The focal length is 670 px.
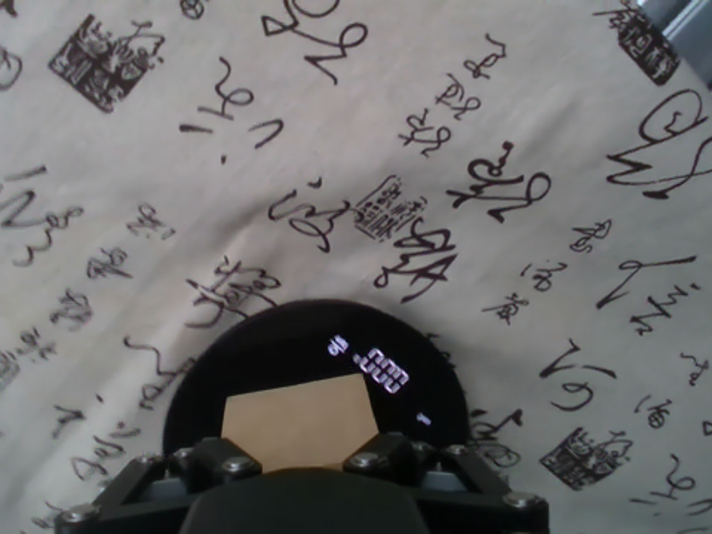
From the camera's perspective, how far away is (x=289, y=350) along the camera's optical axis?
306 millimetres

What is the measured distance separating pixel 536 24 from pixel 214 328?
19.5 cm

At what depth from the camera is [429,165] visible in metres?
0.296

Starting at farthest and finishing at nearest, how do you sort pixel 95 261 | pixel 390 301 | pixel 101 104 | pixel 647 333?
pixel 647 333, pixel 390 301, pixel 95 261, pixel 101 104

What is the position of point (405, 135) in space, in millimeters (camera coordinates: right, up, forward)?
(21, 57, 290)

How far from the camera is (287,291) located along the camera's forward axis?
32.0 cm

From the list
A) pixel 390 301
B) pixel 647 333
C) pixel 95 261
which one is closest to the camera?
pixel 95 261

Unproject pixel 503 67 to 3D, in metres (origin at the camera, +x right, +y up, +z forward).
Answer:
(0.062, 0.084, 0.287)

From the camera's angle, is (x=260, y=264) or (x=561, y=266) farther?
(x=561, y=266)

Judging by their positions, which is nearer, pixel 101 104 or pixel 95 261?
pixel 101 104

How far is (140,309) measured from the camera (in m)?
0.311

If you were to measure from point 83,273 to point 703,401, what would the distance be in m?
0.320

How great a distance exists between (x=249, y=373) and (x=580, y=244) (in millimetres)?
168

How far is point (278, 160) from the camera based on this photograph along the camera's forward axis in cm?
28.9

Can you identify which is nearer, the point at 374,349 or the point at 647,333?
the point at 374,349

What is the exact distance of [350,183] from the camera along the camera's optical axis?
296 mm

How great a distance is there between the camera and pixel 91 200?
0.289 metres

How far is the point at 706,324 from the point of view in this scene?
0.355 metres

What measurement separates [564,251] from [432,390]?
92 mm

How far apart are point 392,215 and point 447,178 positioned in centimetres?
3.0

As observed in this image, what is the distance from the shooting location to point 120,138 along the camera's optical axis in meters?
0.280

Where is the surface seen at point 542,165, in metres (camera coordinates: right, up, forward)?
(0.083, 0.045, 0.305)

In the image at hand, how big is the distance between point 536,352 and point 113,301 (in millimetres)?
208
